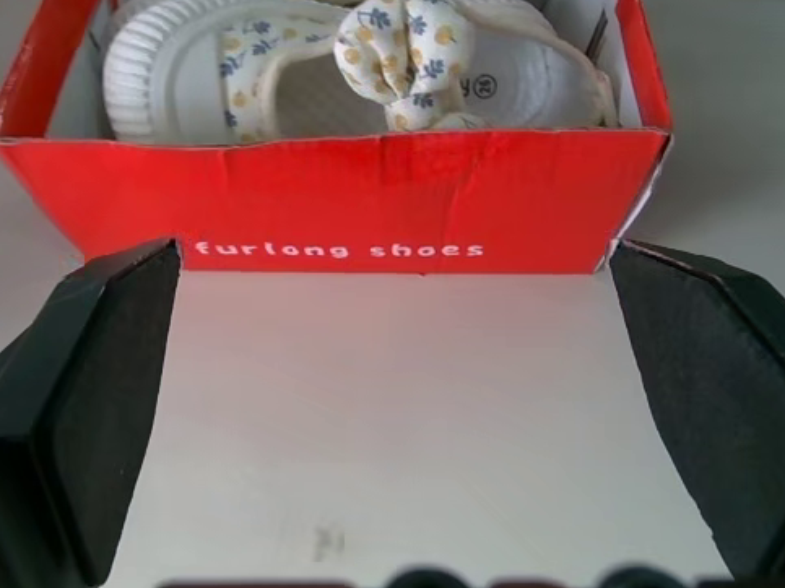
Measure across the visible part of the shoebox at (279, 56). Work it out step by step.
Physical span ≈ 18.7 cm
Endpoints: (18, 56), (655, 56)
Span in the image = 655 − 18 = 637 px
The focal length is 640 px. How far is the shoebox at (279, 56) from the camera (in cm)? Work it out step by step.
Depth = focal length × physical span / span in the image = 640 × 18.7 / 637 = 18.8 cm
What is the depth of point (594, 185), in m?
0.175
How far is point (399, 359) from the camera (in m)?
0.205
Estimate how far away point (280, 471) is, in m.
0.189
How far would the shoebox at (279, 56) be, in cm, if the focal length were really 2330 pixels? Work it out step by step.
Depth = focal length × physical span / span in the image = 2330 × 18.7 / 637 = 68.4 cm
